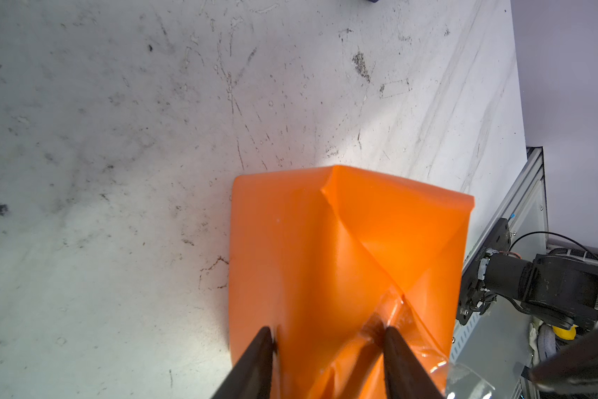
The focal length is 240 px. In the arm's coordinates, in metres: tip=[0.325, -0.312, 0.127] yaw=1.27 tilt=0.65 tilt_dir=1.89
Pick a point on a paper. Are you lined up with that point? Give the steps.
Paper: pixel (326, 249)
Spot straight below the gripper: (326, 346)
Error right in the image ≈ -0.009 m
Error up in the image ≈ 0.041 m
Image right, in the arm's axes = (cos(yaw), sin(yaw)) = (cos(1.27), sin(1.27)) = (0.296, 0.955)
Image up, in the arm's axes = (-sin(yaw), cos(yaw)) = (-0.955, 0.296)
Move = error right × image right + error up × image up = -0.009 × (0.296, 0.955) + 0.041 × (-0.955, 0.296) = (-0.042, 0.004) m
Target = tip + move = (0.325, -0.312) + (-0.042, 0.004) = (0.283, -0.308) m
Distance to move = √((-0.042)² + 0.004²) = 0.042 m
Lined up (within 0.02 m)? 0.042 ≥ 0.02, so no
